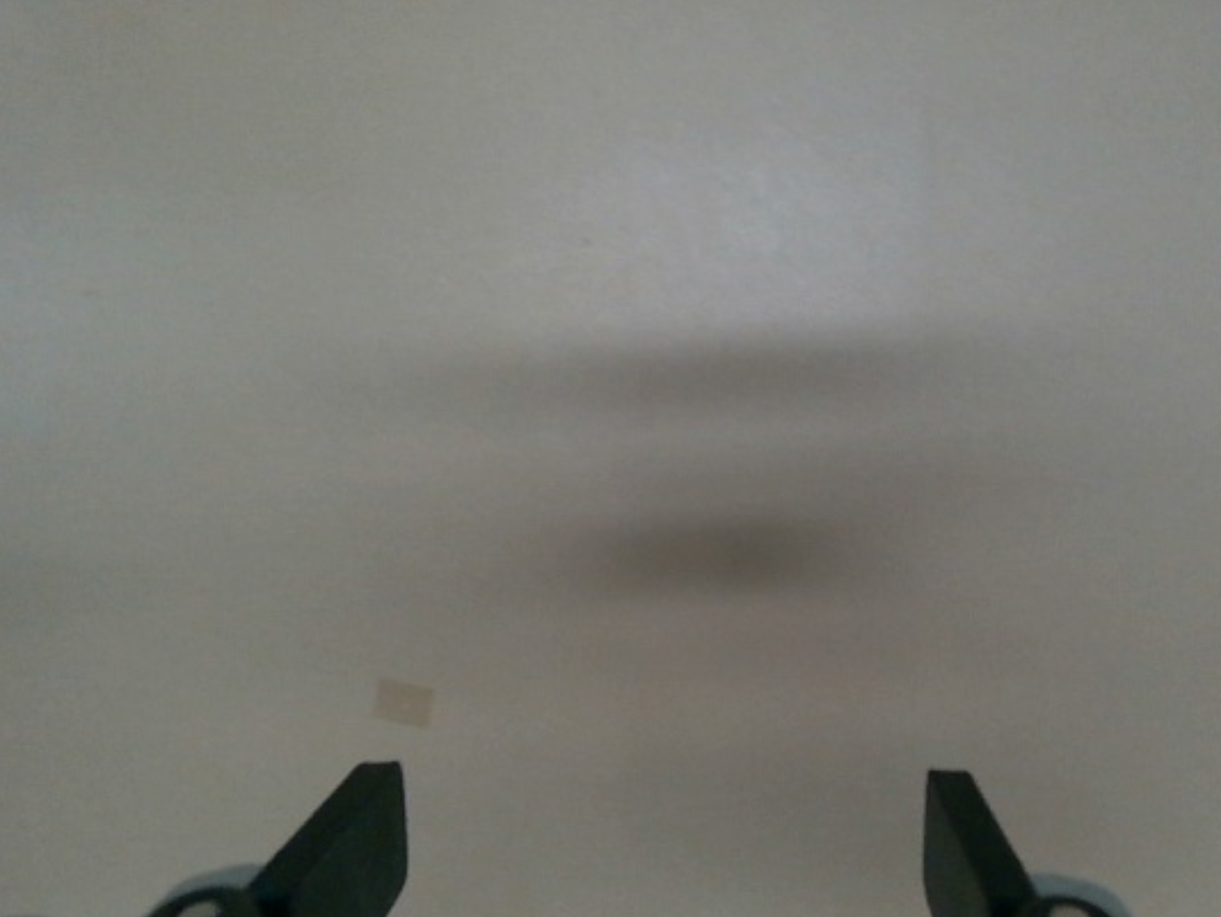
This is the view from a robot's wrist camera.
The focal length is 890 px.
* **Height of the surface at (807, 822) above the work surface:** 0.0 in
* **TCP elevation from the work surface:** 11.0 in
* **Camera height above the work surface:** 16.8 in
